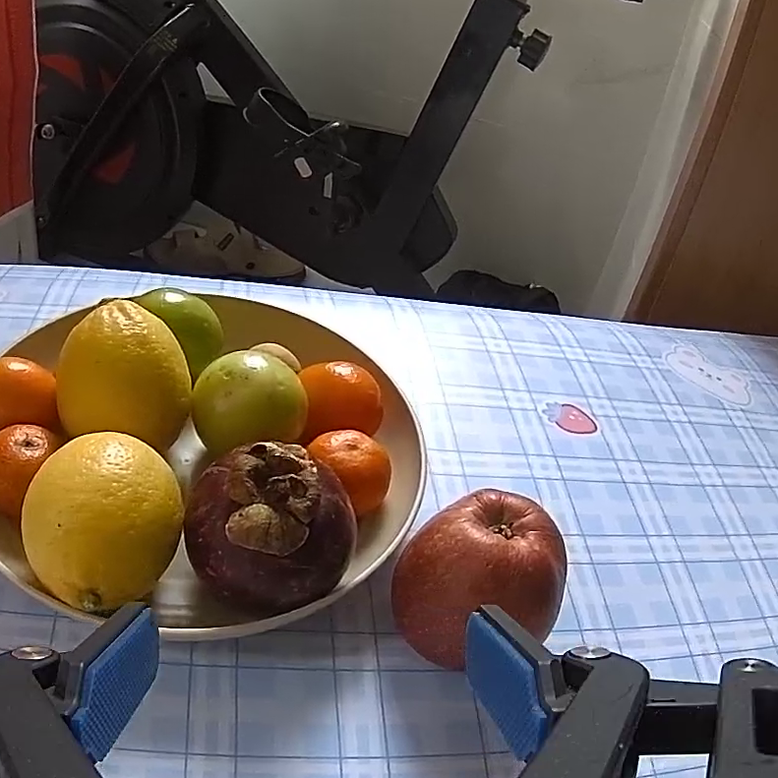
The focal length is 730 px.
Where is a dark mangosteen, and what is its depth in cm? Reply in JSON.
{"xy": [270, 526], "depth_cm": 22.1}
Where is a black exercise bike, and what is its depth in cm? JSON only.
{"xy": [285, 103], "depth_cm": 80.7}
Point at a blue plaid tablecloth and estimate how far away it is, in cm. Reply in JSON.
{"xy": [718, 487], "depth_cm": 34.5}
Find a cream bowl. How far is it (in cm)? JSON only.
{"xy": [288, 326], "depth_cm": 35.6}
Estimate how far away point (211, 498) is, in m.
0.235
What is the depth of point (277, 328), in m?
0.358
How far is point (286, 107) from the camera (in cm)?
81.2
